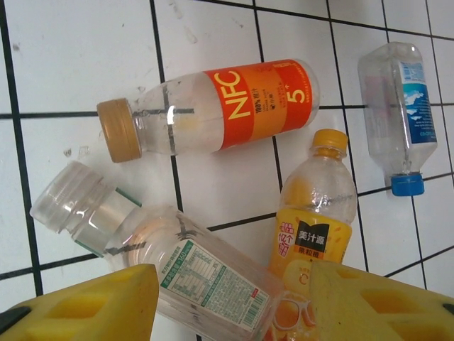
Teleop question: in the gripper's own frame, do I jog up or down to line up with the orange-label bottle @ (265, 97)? up
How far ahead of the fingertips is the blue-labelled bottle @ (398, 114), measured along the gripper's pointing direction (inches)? 8.4 inches
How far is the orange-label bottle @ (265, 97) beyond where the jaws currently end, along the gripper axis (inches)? 5.0 inches
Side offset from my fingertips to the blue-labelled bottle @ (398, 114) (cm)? 17.3 centimetres to the right
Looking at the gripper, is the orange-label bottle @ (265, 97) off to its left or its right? right
